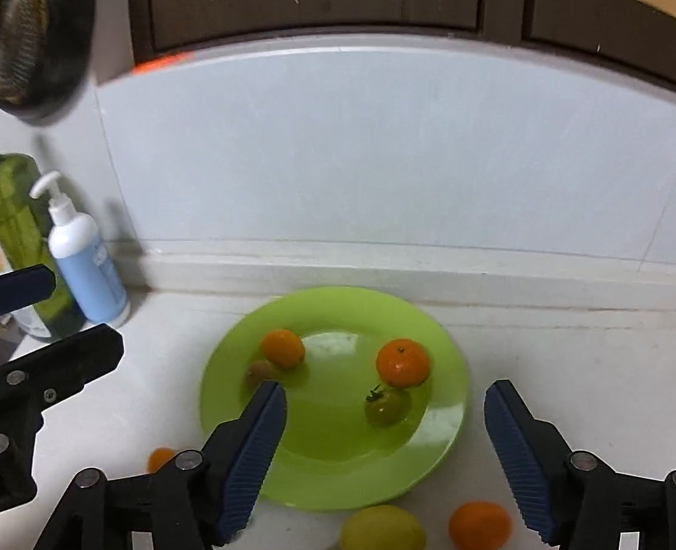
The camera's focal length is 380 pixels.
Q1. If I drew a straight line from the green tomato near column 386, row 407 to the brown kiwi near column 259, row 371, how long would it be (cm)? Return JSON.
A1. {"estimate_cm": 10.6}

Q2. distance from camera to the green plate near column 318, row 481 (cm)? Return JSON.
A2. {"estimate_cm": 23.3}

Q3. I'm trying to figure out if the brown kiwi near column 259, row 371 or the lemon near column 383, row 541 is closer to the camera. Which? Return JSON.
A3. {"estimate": "lemon"}

